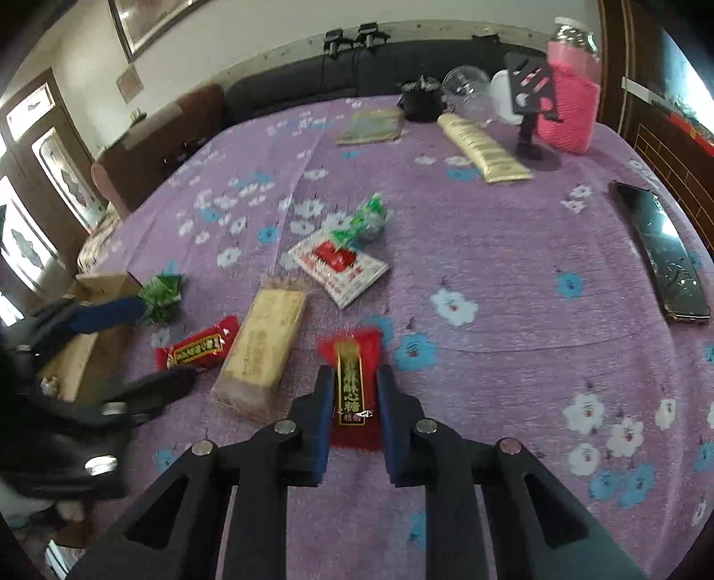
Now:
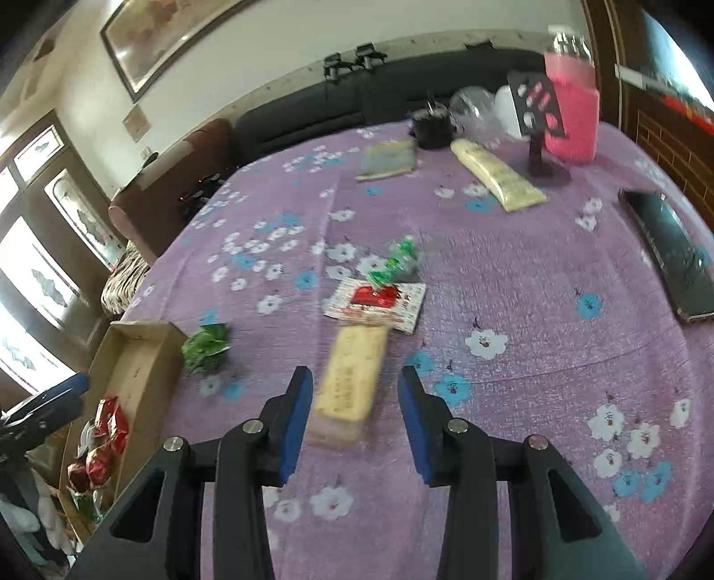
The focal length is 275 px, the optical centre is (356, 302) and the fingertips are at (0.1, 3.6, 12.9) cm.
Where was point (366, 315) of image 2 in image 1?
[323, 269]
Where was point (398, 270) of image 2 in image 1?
[364, 228]
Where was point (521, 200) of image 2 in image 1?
[505, 174]
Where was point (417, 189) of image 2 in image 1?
[397, 156]
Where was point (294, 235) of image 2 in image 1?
[264, 191]
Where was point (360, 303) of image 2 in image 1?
[319, 258]
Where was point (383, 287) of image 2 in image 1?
[345, 244]
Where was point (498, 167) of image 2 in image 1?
[484, 142]
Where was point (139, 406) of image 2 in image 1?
[89, 357]
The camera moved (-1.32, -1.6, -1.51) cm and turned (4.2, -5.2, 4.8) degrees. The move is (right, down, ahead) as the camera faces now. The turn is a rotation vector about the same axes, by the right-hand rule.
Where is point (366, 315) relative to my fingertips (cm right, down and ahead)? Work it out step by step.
In image 1: (323, 269)
Lens distortion: small
With the camera's turn undone = (323, 269) rotated by (-4.2, 5.2, -4.8) degrees = (346, 291)
Parallax in y = 291 - 315 = -24 px
Pixels from centre = 291 - 302 = -11 px
Depth = (focal length · move down - pixels from centre · move ahead) / parallax = (275 · (-1.6) - (-11) · (-1.51)) / (-24) = (-440 - 16.61) / (-24) = -456.61 / (-24) = 19.0 cm
Right of the camera = (x - centre x) · depth / focal length = (366 - 356) · 19.0 / 275 = 0.7 cm
Down from the camera = (y - centre y) · depth / focal length = (315 - 302) · 19.0 / 275 = 0.9 cm
From the fingertips = (right, down, depth) - fingertips = (0.7, 0.9, 19.0) - (0.1, 3.6, 12.9) = (0.6, -2.7, 6.1) cm
Between the fingers? no
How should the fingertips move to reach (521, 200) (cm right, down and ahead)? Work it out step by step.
In image 1: (505, 174)
Lens distortion: too large to triangulate
Depth by eye ≈ 21.6 cm
Right of the camera ≈ 15.8 cm
Down from the camera ≈ -9.8 cm
From the fingertips = (right, down, depth) - fingertips = (15.8, -9.8, 21.6) - (0.1, 3.6, 12.9) = (15.7, -13.4, 8.7) cm
Between the fingers? no
